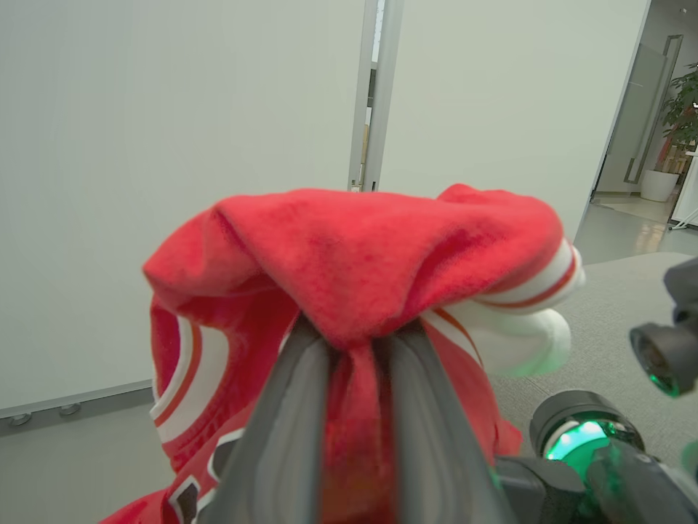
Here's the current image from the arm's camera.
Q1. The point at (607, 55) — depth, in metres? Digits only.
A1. 1.076

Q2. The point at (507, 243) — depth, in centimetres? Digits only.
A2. 7.4

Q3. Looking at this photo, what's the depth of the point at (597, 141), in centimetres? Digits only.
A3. 120.8

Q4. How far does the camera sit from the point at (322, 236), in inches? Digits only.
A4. 2.7

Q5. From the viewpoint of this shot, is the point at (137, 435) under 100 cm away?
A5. Yes.

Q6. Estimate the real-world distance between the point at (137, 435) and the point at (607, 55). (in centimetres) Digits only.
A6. 163.4

